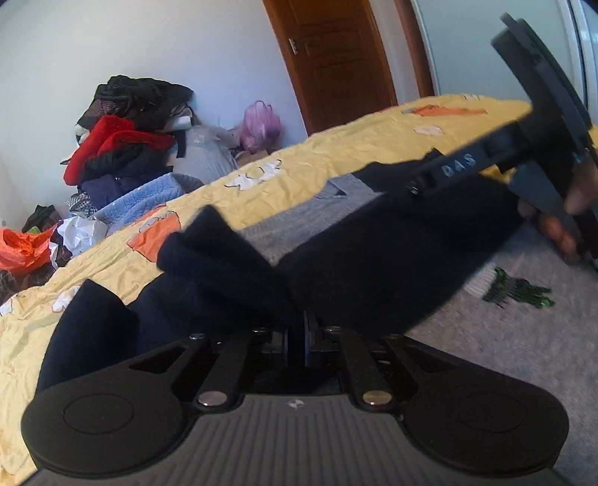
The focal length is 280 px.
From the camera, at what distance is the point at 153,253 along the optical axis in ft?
1.03

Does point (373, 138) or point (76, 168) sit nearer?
point (373, 138)

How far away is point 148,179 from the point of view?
4.250 ft

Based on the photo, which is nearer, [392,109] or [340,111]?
[392,109]

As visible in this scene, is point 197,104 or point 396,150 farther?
point 197,104

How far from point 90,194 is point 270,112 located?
50.17 inches

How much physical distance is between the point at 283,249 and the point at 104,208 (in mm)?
663

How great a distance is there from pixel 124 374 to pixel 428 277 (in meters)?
0.17

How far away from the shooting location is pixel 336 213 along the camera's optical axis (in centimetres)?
27.0

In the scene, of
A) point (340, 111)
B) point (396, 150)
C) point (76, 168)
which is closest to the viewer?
point (396, 150)

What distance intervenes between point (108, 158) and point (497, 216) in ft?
5.04

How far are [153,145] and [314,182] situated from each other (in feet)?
4.58

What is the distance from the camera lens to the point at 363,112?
2177 millimetres

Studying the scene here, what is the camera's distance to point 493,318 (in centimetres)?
12.6

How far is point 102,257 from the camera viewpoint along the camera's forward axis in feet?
1.22

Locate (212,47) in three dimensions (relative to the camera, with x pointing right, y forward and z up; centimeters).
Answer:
(-64.0, 163.6, 146.4)

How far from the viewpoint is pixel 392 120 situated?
0.50 meters

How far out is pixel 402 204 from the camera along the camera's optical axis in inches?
9.04

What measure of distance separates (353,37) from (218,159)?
1.56m

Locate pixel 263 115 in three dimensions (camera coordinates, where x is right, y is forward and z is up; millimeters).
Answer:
(-237, 1739, 864)

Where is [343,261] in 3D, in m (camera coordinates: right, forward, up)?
(0.031, 0.193, -0.013)

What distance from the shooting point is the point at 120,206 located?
631 mm

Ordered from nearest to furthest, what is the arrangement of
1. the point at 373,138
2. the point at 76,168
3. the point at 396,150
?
1. the point at 396,150
2. the point at 373,138
3. the point at 76,168
